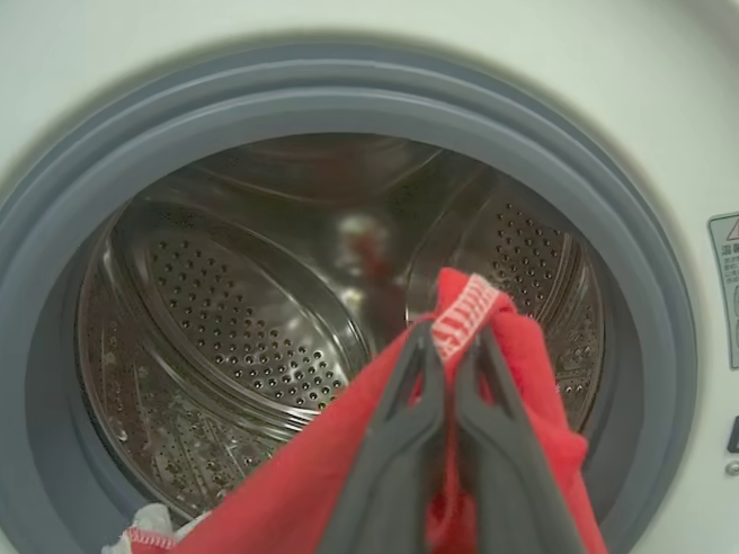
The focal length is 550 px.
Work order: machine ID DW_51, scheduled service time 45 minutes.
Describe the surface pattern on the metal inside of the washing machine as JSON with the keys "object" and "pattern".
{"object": "washing machine drum", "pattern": "small round holes"}
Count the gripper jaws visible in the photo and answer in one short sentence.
There are two gripper jaws visible.
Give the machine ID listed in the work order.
The machine ID is DW_51.
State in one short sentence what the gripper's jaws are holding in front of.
The gripper's jaws are holding red fabric in front of the open washing machine.
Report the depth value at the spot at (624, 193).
204 mm.
